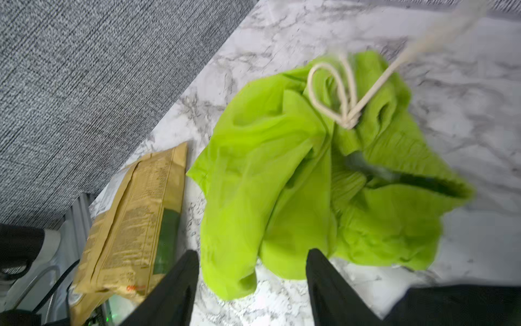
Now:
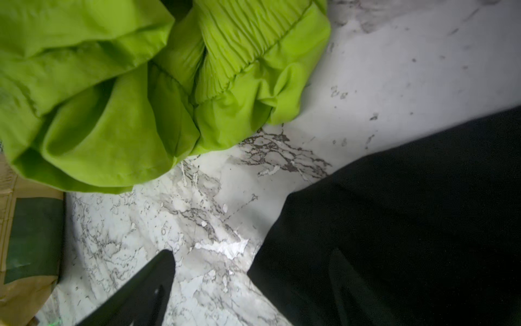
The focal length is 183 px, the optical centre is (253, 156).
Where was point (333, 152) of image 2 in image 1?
[441, 270]
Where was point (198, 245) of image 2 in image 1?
hidden
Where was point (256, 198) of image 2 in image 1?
[380, 279]
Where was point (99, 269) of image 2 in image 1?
hidden
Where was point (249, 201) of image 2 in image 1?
[374, 279]
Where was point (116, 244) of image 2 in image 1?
hidden
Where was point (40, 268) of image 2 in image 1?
[169, 268]
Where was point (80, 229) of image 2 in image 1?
[195, 245]
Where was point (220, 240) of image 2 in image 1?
hidden
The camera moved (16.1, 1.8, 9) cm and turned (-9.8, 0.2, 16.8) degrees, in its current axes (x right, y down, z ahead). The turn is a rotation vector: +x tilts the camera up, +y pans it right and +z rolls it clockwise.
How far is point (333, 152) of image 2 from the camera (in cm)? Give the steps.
Match in image 1: (441, 270)
Lens distortion: small, but non-square pixels can throw off triangulation
Estimated depth ≈ 10.4 cm
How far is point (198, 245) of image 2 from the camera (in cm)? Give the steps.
Match in image 1: hidden, so can't triangulate
Estimated depth ≈ 14.3 cm
